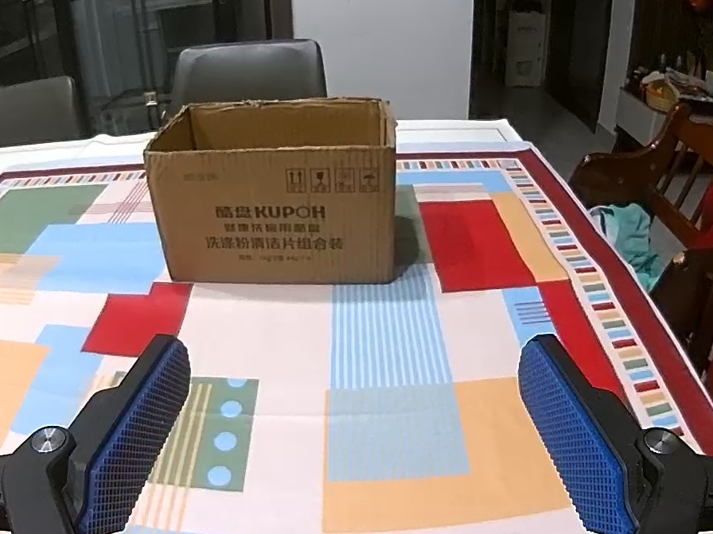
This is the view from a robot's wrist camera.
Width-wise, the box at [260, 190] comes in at 22.3 cm.
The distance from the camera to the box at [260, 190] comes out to 42.5 cm.
